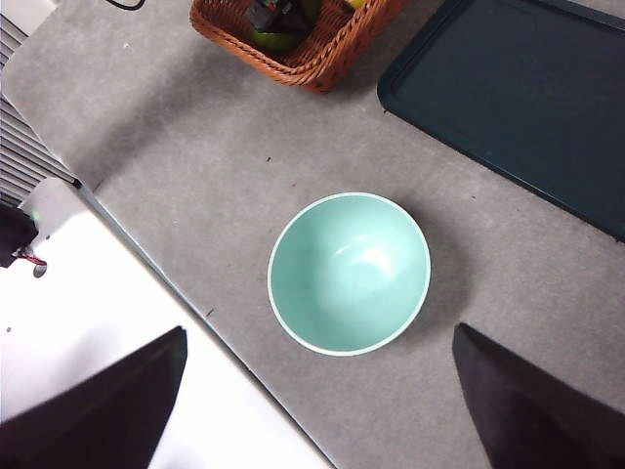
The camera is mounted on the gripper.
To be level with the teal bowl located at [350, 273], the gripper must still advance 0.22 m.
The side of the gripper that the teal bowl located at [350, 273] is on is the right.
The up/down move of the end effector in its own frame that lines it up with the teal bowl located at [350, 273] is 0.09 m down.
